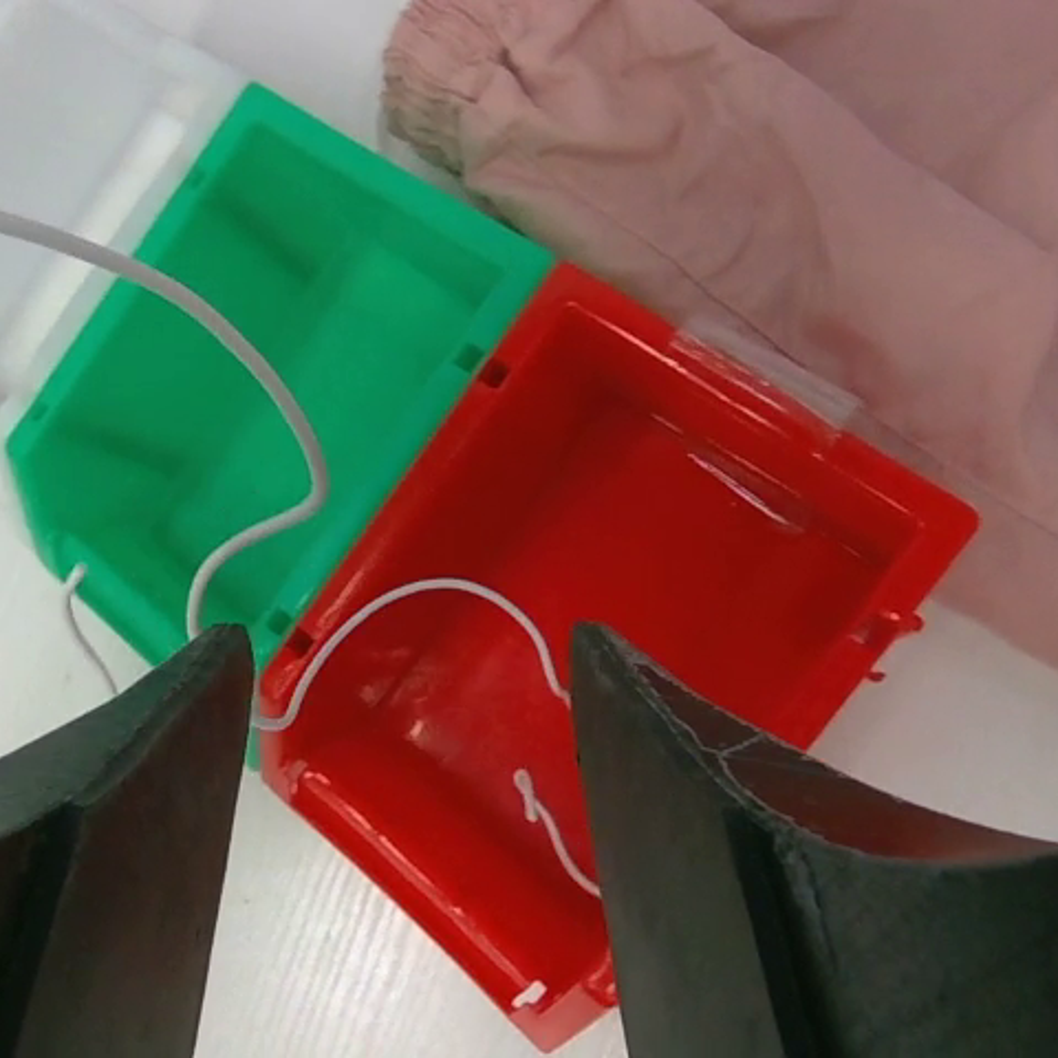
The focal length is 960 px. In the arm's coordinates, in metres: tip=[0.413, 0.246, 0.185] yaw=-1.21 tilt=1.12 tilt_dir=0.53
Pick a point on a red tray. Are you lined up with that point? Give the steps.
Red tray: at (629, 486)
Where the gripper would land if it went straight down: (589, 683)
Gap right in the picture ≈ 0.016 m
Gap up in the picture ≈ 0.062 m
Picture right, in the arm's axes = (cos(yaw), sin(yaw)) = (cos(-1.21), sin(-1.21)) = (0.353, -0.936)
Picture up, in the arm's axes = (-sin(yaw), cos(yaw)) = (0.936, 0.353)
Move = gap right × picture right + gap up × picture up = 0.016 × (0.353, -0.936) + 0.062 × (0.936, 0.353) = (0.064, 0.007) m
Goal = tip + move = (0.413, 0.246) + (0.064, 0.007) = (0.477, 0.253) m
Length of the move = √(0.064² + 0.007²) = 0.064 m
Lined up (within 0.02 m)? 0.064 ≥ 0.02, so no
